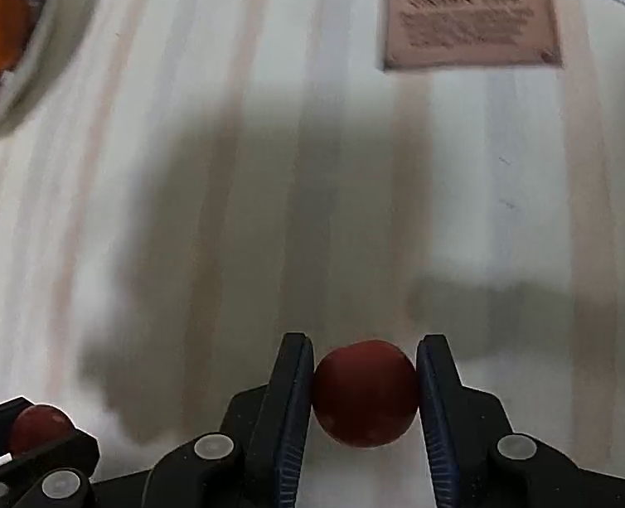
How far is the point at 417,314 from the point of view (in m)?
0.170

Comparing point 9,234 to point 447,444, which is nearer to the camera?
point 447,444

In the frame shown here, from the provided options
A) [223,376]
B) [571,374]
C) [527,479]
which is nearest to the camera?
[527,479]

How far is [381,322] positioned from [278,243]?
0.050m

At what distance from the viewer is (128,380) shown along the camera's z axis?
20.4 centimetres

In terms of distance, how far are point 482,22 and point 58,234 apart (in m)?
0.222

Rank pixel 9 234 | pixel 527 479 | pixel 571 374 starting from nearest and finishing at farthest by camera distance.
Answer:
pixel 527 479
pixel 571 374
pixel 9 234

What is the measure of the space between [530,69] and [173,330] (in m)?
0.175

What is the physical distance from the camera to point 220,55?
0.228 metres

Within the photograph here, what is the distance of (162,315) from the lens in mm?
205

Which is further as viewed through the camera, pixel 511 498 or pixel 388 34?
pixel 388 34

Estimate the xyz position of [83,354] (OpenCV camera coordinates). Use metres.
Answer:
(-0.105, 0.047, 0.216)

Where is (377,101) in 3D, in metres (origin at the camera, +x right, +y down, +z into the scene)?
(0.025, -0.060, 0.193)

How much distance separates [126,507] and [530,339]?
0.432ft

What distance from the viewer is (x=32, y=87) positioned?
0.280 m

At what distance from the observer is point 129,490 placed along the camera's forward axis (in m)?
0.075

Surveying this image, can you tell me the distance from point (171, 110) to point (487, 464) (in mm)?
209

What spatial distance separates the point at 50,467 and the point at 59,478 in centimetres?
9.4

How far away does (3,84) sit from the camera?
0.926 ft

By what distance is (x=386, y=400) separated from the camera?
10.8 cm

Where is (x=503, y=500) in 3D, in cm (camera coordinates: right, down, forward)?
(2.8, 3.8, 6.7)

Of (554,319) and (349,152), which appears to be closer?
(554,319)

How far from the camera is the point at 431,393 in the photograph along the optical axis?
9.3cm
